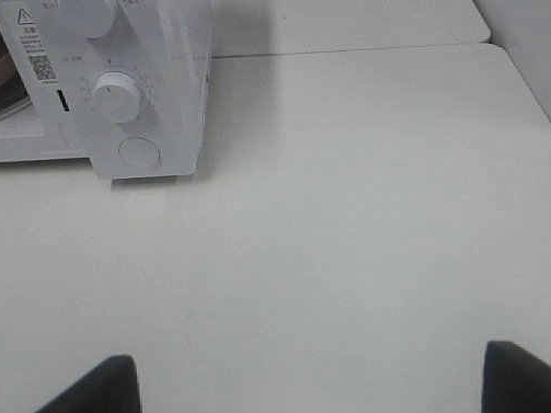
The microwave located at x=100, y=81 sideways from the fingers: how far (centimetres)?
left: 15.2
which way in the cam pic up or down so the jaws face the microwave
up
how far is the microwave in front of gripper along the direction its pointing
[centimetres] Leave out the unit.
35.0
